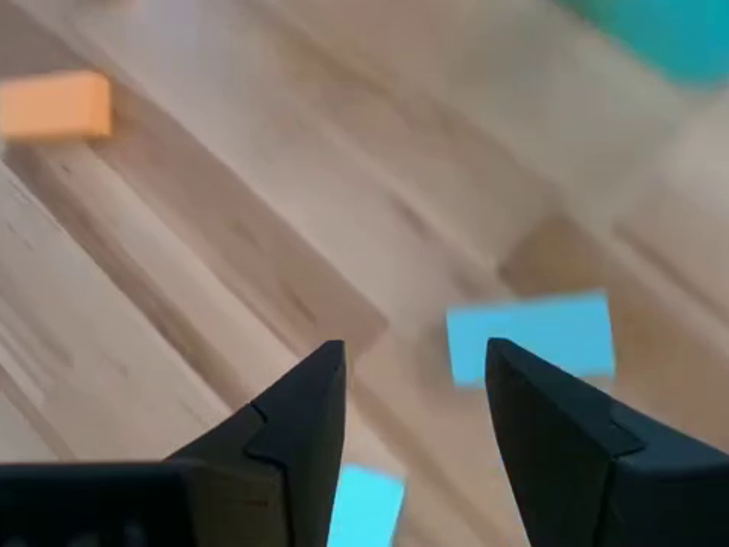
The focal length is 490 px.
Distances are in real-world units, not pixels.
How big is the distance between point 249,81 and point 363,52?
59 millimetres

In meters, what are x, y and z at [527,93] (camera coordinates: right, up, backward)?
(0.069, 0.076, -0.207)

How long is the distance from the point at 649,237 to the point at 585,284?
0.030 meters

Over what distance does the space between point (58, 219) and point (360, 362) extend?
190 millimetres

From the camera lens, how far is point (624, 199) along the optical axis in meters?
0.195

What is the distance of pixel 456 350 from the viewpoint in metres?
0.198

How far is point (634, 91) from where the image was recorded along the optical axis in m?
0.195

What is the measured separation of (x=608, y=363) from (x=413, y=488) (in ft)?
0.327

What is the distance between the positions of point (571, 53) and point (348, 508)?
22.0 cm

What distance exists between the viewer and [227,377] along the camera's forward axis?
0.806ft

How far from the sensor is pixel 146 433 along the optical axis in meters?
0.259

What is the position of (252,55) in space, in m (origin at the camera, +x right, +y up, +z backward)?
(-0.055, 0.108, -0.244)

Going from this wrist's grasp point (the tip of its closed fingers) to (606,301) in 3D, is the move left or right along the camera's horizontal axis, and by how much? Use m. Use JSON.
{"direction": "right", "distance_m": 0.079}

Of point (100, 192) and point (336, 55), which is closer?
point (336, 55)

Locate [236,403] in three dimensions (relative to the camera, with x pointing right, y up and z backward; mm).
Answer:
(-63, -64, -244)

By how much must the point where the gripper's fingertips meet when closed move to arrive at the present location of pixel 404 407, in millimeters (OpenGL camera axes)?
(5, -41, -111)

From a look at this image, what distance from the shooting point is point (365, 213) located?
0.226 meters

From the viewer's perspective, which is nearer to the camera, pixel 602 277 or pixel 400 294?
pixel 602 277

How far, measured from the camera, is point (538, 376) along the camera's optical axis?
84 millimetres

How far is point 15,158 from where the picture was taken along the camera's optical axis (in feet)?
0.941

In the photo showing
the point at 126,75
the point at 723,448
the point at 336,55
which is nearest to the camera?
the point at 723,448

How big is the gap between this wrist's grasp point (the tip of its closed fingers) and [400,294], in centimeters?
11.3

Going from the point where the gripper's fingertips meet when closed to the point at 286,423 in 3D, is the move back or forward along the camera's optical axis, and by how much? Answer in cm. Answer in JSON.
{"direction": "back", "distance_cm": 4.0}

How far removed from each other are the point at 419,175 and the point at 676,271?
0.111m

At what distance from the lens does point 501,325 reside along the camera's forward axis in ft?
0.636

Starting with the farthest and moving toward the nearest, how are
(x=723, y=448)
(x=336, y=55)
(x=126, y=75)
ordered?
(x=126, y=75) > (x=336, y=55) > (x=723, y=448)
